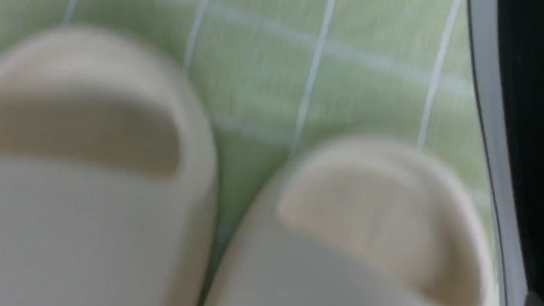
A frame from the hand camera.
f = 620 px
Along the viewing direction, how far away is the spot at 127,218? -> roughly 20.6 cm
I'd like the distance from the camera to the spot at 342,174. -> roughly 23.8 cm
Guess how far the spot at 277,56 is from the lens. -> roughly 25.6 cm
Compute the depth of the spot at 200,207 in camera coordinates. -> roughly 22.7 cm
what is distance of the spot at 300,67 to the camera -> roughly 25.5 cm
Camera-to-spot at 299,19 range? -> roughly 25.6 cm
